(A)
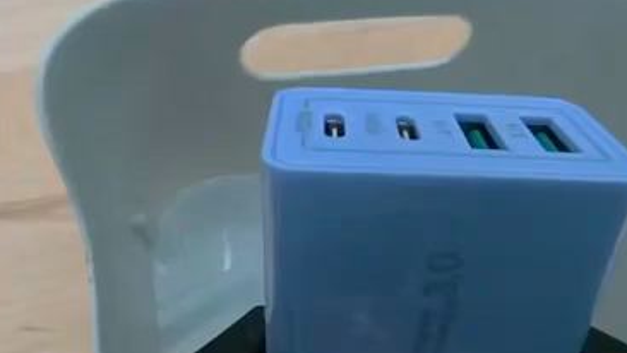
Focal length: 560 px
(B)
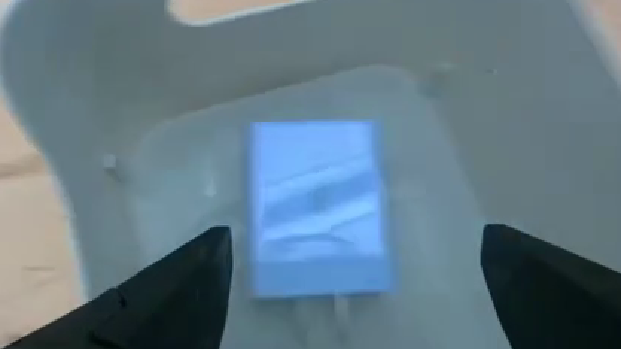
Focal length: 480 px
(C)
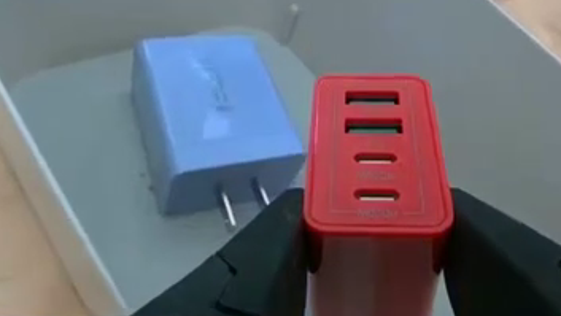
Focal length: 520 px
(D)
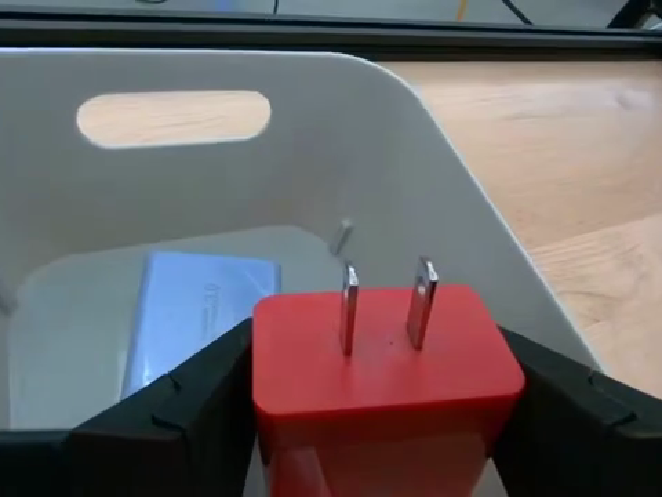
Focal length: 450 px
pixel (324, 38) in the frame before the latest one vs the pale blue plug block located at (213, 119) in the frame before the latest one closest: the pale blue plug block located at (213, 119) in the frame before the latest one
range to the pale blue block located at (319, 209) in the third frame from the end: 151 mm
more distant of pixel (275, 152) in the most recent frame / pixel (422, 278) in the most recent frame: pixel (275, 152) in the most recent frame
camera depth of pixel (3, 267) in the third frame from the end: 166 mm
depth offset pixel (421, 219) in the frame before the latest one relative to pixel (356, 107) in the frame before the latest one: -22 mm
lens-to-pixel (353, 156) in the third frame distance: 101 mm
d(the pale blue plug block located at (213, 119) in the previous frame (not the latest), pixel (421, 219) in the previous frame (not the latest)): 94 mm
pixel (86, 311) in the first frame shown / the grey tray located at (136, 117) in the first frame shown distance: 71 mm
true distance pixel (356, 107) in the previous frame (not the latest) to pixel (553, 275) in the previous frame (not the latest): 56 mm
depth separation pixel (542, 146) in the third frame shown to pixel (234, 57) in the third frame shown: 24 mm
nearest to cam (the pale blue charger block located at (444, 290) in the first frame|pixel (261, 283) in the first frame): the pale blue charger block located at (444, 290) in the first frame
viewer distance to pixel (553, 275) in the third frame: 66 mm
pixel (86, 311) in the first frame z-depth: 169 mm
